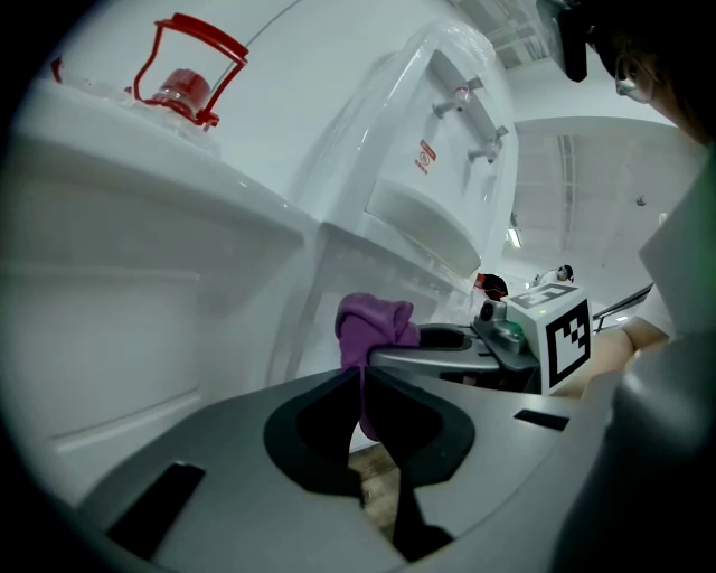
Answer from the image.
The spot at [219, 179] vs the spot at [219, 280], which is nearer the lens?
The spot at [219, 179] is closer to the camera.
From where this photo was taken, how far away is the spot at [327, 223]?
Maybe 130 millimeters.
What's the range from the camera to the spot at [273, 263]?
Roughly 119 millimeters from the viewpoint.
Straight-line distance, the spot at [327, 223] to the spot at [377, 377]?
116 millimeters
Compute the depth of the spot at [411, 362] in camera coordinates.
Approximately 116 millimeters.
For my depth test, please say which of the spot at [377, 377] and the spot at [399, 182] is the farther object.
The spot at [399, 182] sits farther back.
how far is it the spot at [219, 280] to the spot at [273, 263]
The distance is about 42 millimeters.
